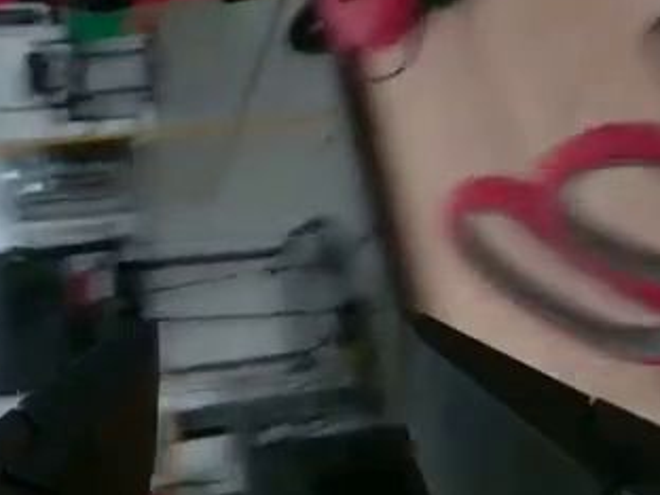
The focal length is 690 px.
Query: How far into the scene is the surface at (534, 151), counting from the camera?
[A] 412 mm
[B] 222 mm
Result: A
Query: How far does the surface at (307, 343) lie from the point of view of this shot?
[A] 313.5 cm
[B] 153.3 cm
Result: A
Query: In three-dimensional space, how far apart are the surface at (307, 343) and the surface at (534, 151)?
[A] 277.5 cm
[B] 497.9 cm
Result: A
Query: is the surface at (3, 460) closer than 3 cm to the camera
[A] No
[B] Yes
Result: A
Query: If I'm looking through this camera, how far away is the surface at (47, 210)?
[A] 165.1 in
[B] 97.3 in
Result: A
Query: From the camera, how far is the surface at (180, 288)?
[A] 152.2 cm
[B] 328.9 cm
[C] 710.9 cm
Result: B
